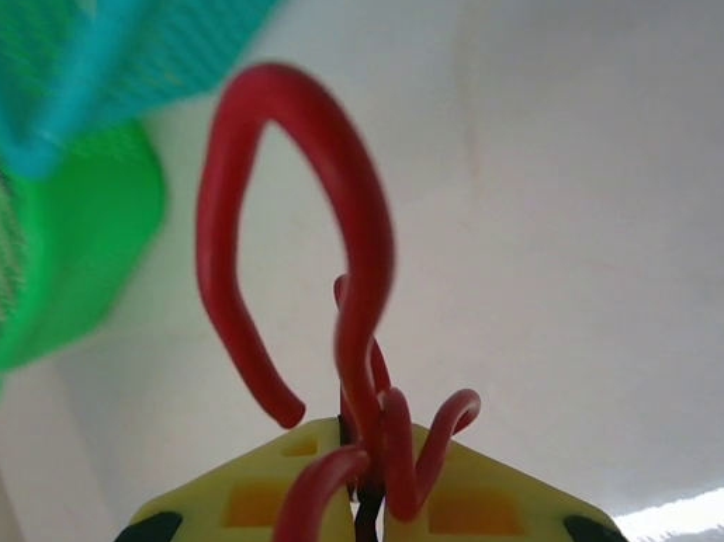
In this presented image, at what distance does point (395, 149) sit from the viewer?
0.237m

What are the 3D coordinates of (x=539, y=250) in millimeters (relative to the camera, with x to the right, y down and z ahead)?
(66, -8, 204)

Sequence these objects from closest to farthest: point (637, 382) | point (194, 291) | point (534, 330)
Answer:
point (637, 382), point (534, 330), point (194, 291)

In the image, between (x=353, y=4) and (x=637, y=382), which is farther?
(x=353, y=4)

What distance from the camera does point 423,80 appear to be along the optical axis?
222 mm

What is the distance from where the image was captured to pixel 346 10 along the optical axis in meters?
0.239

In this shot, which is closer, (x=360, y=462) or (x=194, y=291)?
(x=360, y=462)

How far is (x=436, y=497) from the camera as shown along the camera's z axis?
7.2cm

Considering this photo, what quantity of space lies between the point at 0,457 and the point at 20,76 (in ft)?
2.179

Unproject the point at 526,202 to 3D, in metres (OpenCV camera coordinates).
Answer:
(0.061, -0.025, 0.204)

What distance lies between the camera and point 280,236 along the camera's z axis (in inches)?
11.61

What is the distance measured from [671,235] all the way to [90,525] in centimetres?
59.9

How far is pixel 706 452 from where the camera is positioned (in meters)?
0.181

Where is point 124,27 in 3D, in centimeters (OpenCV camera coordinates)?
(-7.6, -7.8, 17.4)

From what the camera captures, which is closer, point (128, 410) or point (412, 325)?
point (412, 325)

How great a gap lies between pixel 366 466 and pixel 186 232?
0.301m

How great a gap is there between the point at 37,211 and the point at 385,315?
6.84 inches

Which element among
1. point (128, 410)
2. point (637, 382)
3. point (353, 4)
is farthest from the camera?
point (128, 410)

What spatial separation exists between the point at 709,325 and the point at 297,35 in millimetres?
210

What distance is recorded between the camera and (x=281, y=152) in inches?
11.10

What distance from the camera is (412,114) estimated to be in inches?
8.99

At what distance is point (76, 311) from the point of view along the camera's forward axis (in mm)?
373

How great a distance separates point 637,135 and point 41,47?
0.895 ft
